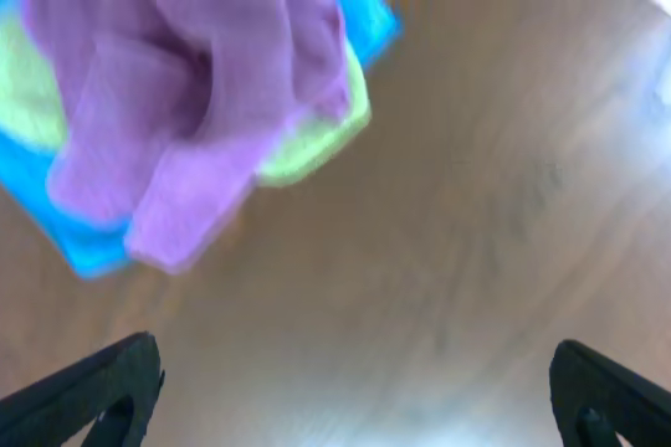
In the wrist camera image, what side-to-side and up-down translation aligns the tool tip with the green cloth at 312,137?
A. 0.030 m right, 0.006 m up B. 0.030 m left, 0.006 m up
B.
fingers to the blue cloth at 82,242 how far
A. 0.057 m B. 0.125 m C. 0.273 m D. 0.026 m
C.
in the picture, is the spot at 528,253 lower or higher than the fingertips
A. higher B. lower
A.
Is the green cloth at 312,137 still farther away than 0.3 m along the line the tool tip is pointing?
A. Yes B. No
B.
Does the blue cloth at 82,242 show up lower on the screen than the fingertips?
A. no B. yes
A.
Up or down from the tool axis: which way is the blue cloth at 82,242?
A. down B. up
A.
